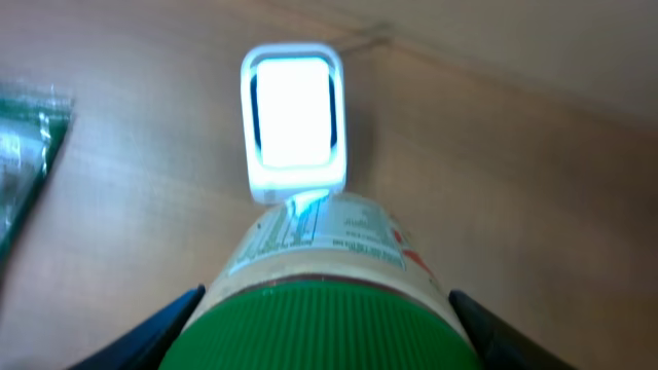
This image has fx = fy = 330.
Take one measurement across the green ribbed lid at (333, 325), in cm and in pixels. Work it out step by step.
Real size ≈ 5.1 cm
Edges: (192, 325), (447, 325)
Size in pixels = 447 − 192 = 255 px
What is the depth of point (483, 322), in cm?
7.3
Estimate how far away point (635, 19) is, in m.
0.291
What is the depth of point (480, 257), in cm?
36.5
